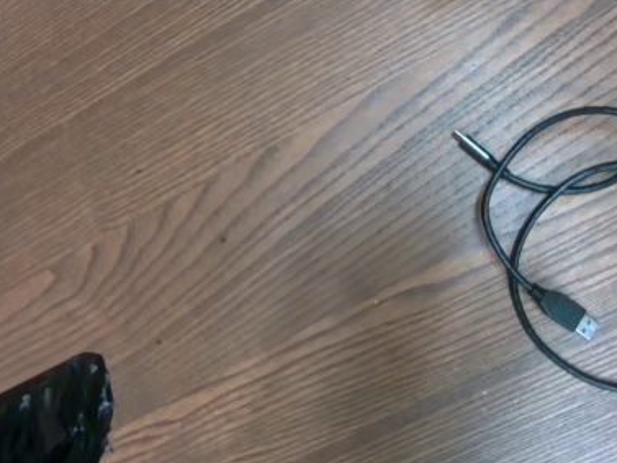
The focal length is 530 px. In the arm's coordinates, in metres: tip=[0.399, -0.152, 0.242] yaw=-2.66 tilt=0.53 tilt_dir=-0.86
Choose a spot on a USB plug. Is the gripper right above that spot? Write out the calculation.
USB plug: at (562, 310)
Going straight down, the gripper lands at: (426, 276)
Error right in the picture ≈ 0.082 m
Error up in the picture ≈ -0.018 m
Picture right, in the arm's axes = (cos(yaw), sin(yaw)) = (cos(-2.66), sin(-2.66)) = (-0.886, -0.463)
Picture up, in the arm's axes = (-sin(yaw), cos(yaw)) = (0.463, -0.886)
Move = error right * picture right + error up * picture up = 0.082 * (-0.886, -0.463) + (-0.018) * (0.463, -0.886) = (-0.081, -0.022) m
New position = tip + move = (0.399, -0.152) + (-0.081, -0.022) = (0.318, -0.174) m
Length of the move = sqrt((-0.081)^2 + (-0.022)^2) = 0.084 m
Lined up (within 0.02 m)? 0.084 >= 0.02, so no
